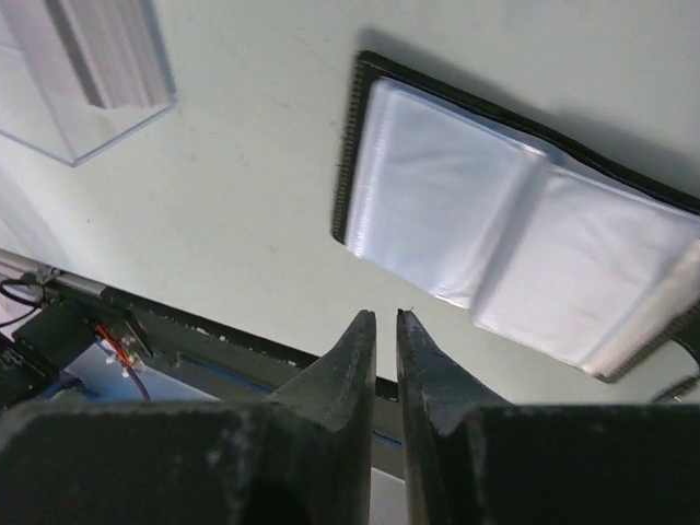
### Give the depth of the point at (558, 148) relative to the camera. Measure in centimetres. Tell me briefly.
The point at (558, 148) lies at roughly 15.6 cm from the camera.

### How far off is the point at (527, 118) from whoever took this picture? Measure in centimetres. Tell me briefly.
The distance from the camera to the point at (527, 118) is 15.9 cm.

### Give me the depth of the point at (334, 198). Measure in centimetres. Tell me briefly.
In camera coordinates, the point at (334, 198) has a depth of 23.7 cm.

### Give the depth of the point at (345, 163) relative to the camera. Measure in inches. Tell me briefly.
The point at (345, 163) appears at a camera distance of 8.4 in.

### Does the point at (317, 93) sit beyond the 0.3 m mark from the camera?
No

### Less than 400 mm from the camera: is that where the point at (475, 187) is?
Yes

